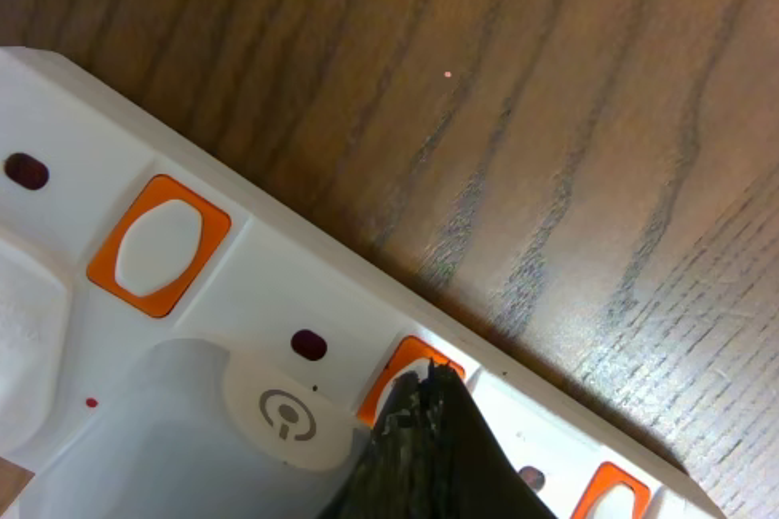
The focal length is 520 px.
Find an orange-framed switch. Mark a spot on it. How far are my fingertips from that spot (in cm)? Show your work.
Where the fingertips would meet: at (402, 419), depth ≈ 9.5 cm
Orange-framed switch: at (162, 190), depth ≈ 9.1 cm
Ahead = object depth − fingertip depth = 9.1 − 9.5 = -0.4 cm
Right of the fingertips ≈ -4.3 cm
Down from the fingertips ≈ -4.2 cm
Straight-line distance = √(ahead² + right² + down²) = √((-0.4)² + (-4.3)² + (-4.2)²) = 6.0 cm
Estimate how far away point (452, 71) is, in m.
0.109
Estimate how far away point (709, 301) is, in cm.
12.9
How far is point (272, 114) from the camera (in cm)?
10.9
